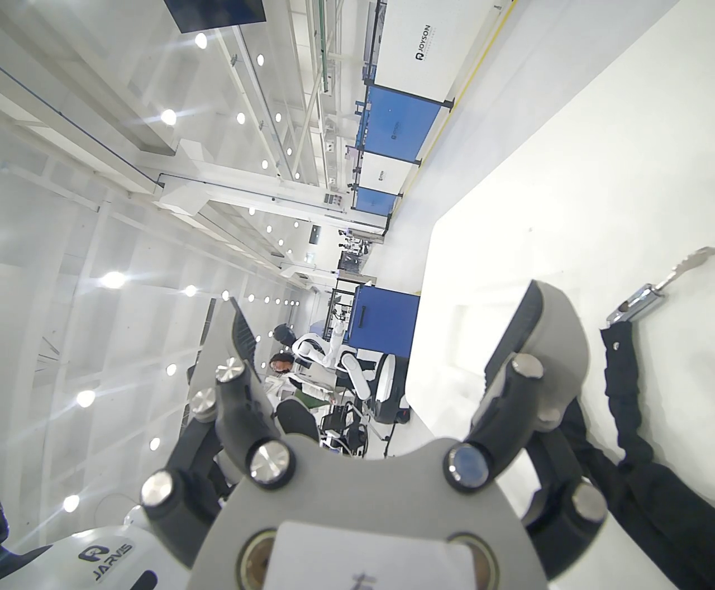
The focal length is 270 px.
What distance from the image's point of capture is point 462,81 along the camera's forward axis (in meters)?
2.986

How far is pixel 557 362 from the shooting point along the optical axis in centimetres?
7.7

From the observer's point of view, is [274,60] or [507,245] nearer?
[507,245]

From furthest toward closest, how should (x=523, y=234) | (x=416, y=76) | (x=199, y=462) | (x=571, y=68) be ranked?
(x=416, y=76) → (x=571, y=68) → (x=523, y=234) → (x=199, y=462)

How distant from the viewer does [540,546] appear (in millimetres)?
59

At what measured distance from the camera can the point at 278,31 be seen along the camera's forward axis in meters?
3.860

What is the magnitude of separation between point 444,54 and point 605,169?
3.396 m

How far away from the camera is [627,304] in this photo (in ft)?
0.784

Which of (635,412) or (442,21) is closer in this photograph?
(635,412)

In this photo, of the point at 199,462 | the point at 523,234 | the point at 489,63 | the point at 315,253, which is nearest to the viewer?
the point at 199,462

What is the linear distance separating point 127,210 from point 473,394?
456.4 cm

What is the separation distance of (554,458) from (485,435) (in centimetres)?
2.6

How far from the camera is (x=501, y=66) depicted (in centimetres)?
207.4

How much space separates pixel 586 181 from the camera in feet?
1.039

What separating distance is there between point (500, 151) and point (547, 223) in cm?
187.0

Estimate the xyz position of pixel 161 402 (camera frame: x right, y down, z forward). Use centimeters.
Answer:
(-343.4, 206.1, 417.3)

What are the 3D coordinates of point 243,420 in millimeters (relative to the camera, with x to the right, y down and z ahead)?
(-32, 37, 68)

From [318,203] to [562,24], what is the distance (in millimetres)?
3807

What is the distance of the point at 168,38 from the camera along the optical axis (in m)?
3.044

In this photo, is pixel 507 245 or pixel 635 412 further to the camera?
pixel 507 245

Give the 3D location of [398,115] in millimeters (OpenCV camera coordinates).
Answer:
(476, -2302, 3651)

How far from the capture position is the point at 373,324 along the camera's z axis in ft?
5.505

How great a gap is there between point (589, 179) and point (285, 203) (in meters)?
4.710
